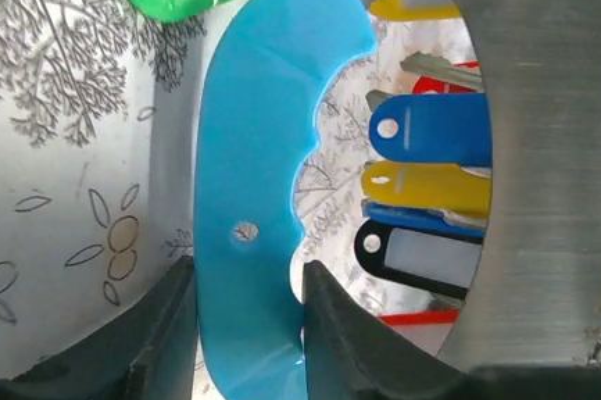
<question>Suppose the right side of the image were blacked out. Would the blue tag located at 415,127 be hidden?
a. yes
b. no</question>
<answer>a</answer>
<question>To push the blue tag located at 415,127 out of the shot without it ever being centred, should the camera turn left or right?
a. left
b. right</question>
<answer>a</answer>
